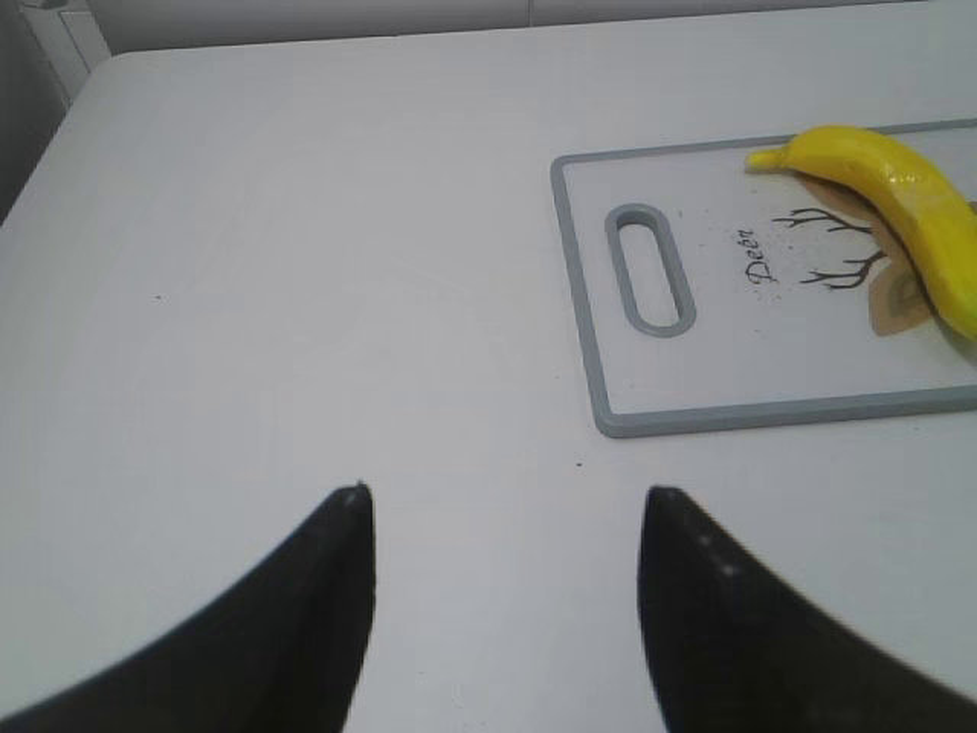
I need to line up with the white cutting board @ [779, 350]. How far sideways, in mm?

Right by 153mm.

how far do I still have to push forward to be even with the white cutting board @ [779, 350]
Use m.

0.284m.

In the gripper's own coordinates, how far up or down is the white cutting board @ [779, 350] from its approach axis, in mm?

Down by 74mm.

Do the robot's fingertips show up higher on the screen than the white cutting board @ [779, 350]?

No.

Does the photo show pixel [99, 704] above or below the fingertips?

Below.

